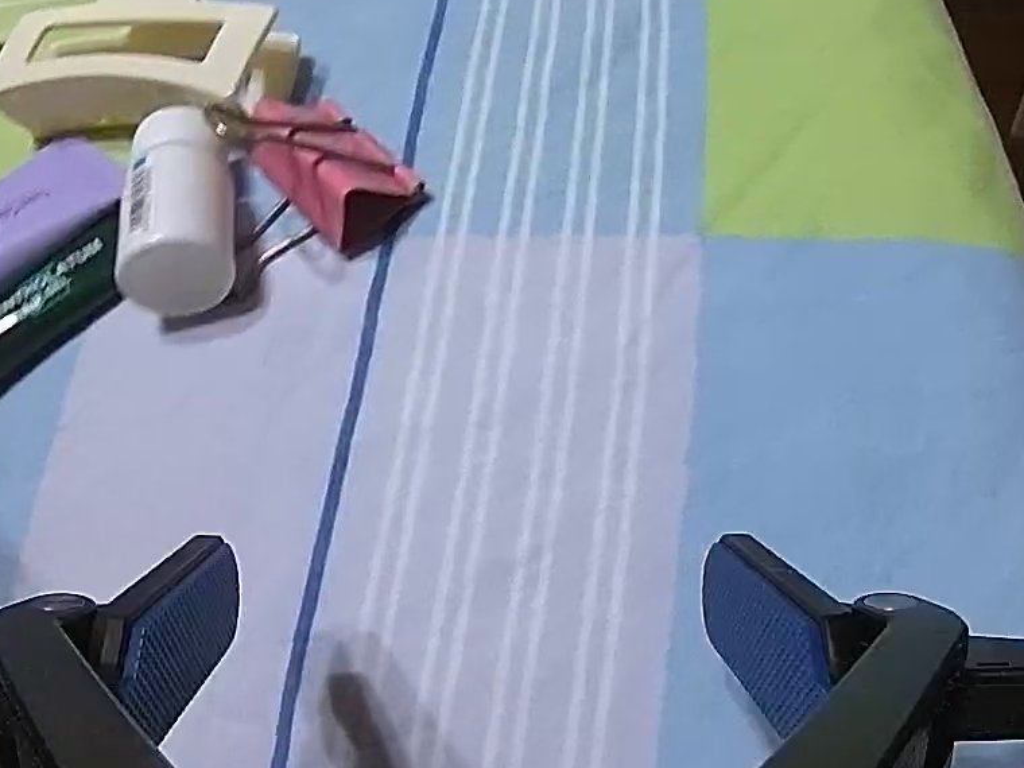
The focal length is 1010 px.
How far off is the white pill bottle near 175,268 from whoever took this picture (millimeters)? 220 mm
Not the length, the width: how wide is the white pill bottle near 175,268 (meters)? 0.026 m
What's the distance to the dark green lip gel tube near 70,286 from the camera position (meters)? 0.239 m
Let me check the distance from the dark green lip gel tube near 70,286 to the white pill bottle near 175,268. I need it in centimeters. 3.9 cm
